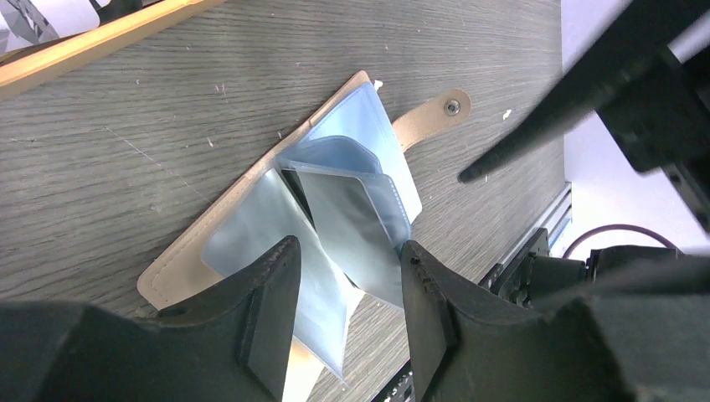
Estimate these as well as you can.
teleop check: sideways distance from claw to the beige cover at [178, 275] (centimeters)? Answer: 6.3 centimeters to the left
